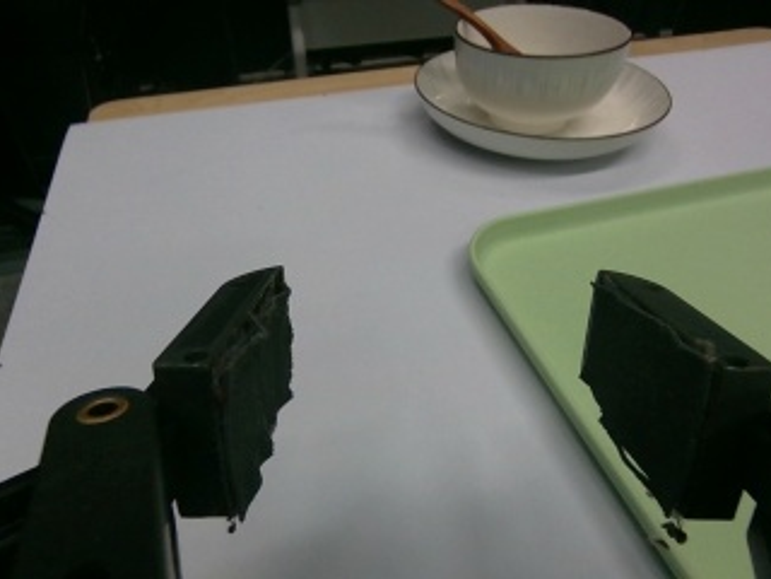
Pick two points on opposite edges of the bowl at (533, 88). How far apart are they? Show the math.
Real size ~ 10.3 cm
Edge pixels: (458, 69), (622, 69)
Size in the image = 622 - 458 = 164 px
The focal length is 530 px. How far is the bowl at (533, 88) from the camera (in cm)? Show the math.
Depth = focal length * real size / size in the image = 530 * 10.3 / 164 = 33.3 cm
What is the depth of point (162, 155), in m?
0.366
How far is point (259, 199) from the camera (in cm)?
32.4
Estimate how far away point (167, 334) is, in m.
0.239
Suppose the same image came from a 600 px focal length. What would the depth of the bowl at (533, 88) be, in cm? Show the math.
Depth = focal length * real size / size in the image = 600 * 10.3 / 164 = 37.7 cm
